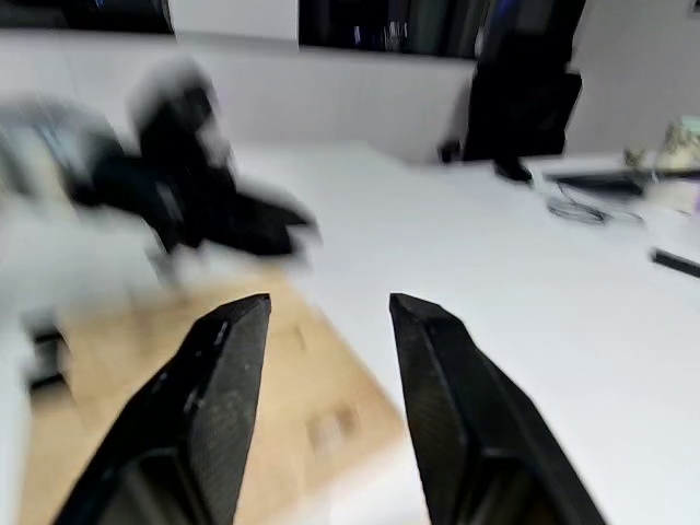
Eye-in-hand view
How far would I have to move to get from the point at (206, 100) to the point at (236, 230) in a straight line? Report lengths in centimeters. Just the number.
9.3
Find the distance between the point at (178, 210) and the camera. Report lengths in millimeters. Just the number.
227
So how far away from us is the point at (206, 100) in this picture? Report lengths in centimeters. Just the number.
23.6
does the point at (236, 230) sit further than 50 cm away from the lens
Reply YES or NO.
NO
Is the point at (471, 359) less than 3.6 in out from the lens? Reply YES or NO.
YES
